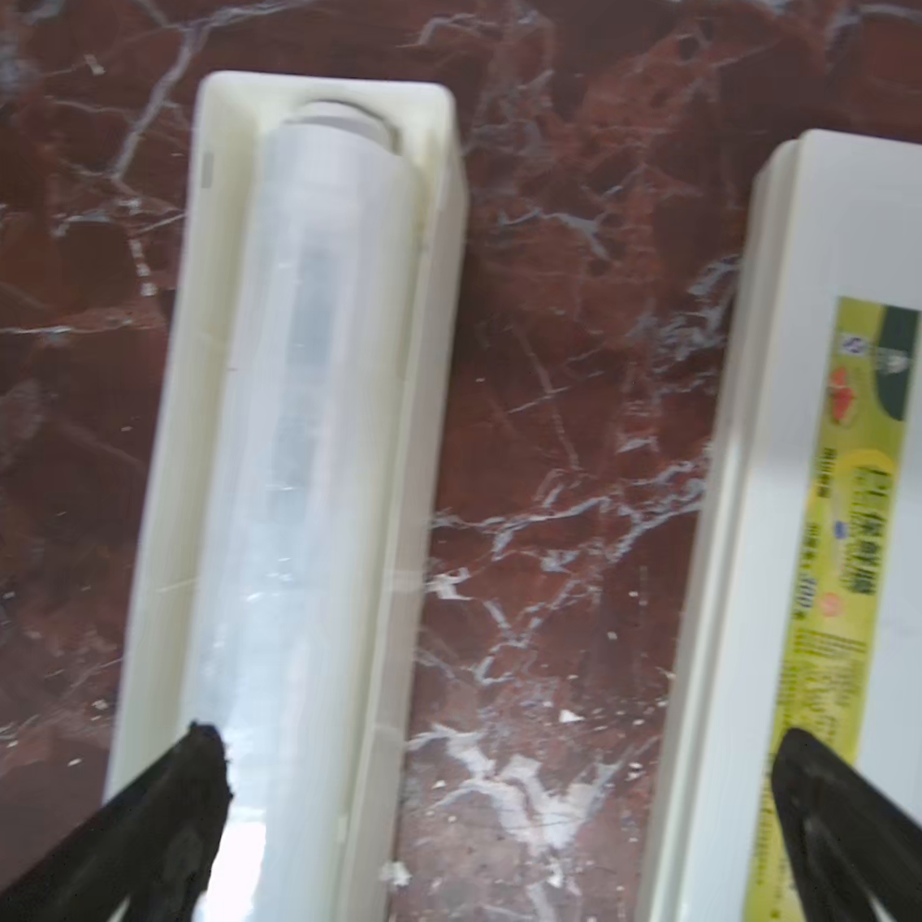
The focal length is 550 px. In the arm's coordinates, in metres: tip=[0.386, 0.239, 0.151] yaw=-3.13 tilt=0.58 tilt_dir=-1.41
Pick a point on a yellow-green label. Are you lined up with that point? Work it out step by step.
Yellow-green label: at (862, 426)
Going straight down, the gripper lands at: (530, 603)
Error right in the image ≈ 0.125 m
Error up in the image ≈ 0.068 m
Image right, in the arm's axes = (cos(yaw), sin(yaw)) = (cos(-3.13), sin(-3.13)) = (-1.000, -0.012)
Image up, in the arm's axes = (-sin(yaw), cos(yaw)) = (0.012, -1.000)
Move = error right * image right + error up * image up = 0.125 * (-1.000, -0.012) + 0.068 * (0.012, -1.000) = (-0.124, -0.070) m
Target = tip + move = (0.386, 0.239) + (-0.124, -0.070) = (0.262, 0.169) m
Length of the move = sqrt((-0.124)^2 + (-0.070)^2) = 0.142 m
Lined up (within 0.02 m)? 0.142 >= 0.02, so no
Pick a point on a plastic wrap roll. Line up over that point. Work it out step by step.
Plastic wrap roll: at (314, 368)
Going straight down, the gripper lands at: (530, 603)
Error right in the image ≈ -0.070 m
Error up in the image ≈ 0.080 m
Image right, in the arm's axes = (cos(yaw), sin(yaw)) = (cos(-3.13), sin(-3.13)) = (-1.000, -0.012)
Image up, in the arm's axes = (-sin(yaw), cos(yaw)) = (0.012, -1.000)
Move = error right * image right + error up * image up = -0.070 * (-1.000, -0.012) + 0.080 * (0.012, -1.000) = (0.071, -0.079) m
Target = tip + move = (0.386, 0.239) + (0.071, -0.079) = (0.457, 0.160) m
Length of the move = sqrt(0.071^2 + (-0.079)^2) = 0.106 m
Lined up before moving (within 0.02 m)? 0.106 >= 0.02, so no
